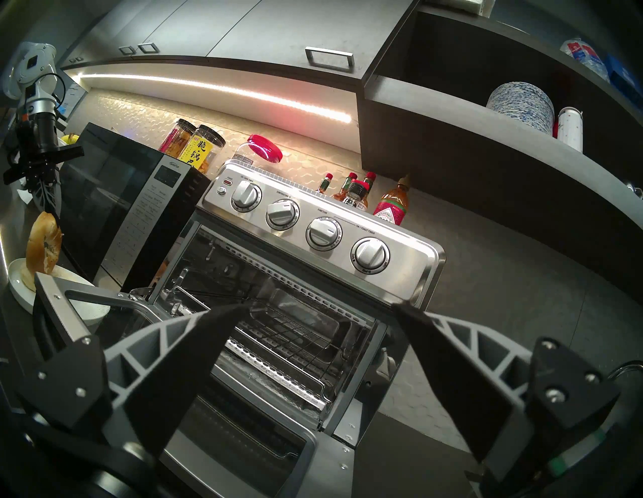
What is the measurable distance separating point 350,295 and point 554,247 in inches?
27.00

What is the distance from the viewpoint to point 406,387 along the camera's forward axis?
0.592 m

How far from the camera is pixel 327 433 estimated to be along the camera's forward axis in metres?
0.281

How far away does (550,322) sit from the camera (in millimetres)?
562

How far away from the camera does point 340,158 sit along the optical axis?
0.795 metres

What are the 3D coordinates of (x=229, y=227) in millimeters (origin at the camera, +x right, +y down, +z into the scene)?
(-143, -27, 387)

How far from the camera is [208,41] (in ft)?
1.987

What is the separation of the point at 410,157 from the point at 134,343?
25.74 inches

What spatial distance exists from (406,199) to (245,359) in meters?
0.469

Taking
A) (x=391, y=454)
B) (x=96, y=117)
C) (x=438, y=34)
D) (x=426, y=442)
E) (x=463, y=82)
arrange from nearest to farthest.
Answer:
(x=391, y=454), (x=426, y=442), (x=438, y=34), (x=463, y=82), (x=96, y=117)

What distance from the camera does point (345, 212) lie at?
34.9cm

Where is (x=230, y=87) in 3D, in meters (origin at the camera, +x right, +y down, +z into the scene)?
(-0.276, -0.490, 0.713)

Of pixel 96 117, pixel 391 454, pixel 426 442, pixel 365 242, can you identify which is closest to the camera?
pixel 365 242

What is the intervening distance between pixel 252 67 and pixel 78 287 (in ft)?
1.932

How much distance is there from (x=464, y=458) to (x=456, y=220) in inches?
25.33

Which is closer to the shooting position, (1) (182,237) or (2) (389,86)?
(1) (182,237)

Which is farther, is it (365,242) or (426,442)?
(426,442)

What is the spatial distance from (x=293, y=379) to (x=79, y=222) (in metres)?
0.565

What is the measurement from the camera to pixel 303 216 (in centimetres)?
35.3

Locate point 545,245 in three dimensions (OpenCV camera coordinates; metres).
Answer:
(0.659, 0.006, 0.608)

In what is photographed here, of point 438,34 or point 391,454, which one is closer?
point 391,454

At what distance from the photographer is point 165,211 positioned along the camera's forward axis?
40.5cm

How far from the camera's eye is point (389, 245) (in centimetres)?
31.8
